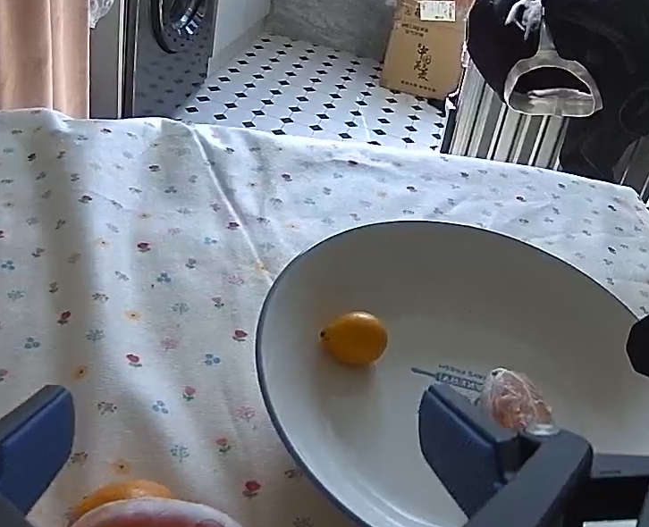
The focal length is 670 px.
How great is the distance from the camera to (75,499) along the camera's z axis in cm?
22.7

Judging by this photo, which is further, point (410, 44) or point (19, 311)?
point (410, 44)

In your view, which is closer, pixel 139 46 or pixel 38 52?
pixel 38 52

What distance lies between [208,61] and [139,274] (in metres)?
1.945

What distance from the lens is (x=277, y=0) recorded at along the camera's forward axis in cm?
264.7

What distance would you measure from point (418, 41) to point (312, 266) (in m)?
2.216

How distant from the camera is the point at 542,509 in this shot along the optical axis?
0.253 ft

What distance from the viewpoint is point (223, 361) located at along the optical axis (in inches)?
11.89

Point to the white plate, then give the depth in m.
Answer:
(515, 267), 0.351 m

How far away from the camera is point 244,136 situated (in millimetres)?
470

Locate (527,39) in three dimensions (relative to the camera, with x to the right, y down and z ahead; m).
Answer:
(0.370, -0.392, 1.102)

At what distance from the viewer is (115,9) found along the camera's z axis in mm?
1446

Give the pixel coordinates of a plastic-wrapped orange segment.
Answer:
(515, 402)

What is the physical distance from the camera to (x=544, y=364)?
326 millimetres

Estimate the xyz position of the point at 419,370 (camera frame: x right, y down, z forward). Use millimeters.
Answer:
(46, 51, 313)

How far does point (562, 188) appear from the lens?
50.9 cm

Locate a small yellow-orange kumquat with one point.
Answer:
(355,337)

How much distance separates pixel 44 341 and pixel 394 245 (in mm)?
179

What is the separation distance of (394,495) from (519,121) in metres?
1.089
